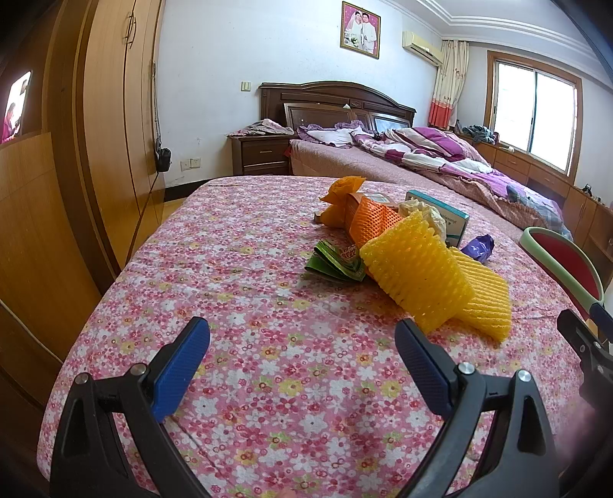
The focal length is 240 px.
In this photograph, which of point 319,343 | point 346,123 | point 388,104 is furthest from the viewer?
point 388,104

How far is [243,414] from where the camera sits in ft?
0.34

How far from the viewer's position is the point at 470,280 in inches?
6.62

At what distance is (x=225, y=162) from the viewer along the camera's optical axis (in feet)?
6.26

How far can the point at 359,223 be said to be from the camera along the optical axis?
197 millimetres

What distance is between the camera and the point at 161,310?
157 millimetres

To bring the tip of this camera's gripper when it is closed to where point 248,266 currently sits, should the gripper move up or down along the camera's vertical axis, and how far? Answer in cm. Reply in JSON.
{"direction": "up", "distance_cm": 2.3}

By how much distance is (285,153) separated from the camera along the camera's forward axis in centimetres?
178.0

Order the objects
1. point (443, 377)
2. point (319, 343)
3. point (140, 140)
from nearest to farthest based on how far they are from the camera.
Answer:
point (443, 377)
point (319, 343)
point (140, 140)

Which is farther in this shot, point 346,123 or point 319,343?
point 346,123

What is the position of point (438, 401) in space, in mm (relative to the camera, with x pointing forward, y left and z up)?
(61, -48, -52)

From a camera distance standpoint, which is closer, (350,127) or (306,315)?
(306,315)

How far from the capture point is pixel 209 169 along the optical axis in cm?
186.8

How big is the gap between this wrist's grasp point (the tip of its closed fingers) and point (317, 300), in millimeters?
52

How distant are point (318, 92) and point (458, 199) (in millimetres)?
2054

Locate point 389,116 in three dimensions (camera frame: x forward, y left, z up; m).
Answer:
(2.383, -1.035, 1.660)

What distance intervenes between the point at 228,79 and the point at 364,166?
1.42 metres

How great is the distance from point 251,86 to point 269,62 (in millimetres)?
290

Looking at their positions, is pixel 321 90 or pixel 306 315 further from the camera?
pixel 321 90

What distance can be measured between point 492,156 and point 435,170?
2232mm

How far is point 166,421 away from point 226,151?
2.11m

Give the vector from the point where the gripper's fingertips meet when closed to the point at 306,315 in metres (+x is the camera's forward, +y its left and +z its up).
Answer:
(0.037, -0.002, -0.010)

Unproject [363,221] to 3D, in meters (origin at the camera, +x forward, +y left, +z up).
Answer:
(0.196, -0.050, 0.027)

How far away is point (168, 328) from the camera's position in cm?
14.5

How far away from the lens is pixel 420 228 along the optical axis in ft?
0.49

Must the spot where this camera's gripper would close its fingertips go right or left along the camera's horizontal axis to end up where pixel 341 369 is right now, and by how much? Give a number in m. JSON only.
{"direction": "right", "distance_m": 0.023}

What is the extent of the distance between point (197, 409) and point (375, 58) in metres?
3.10
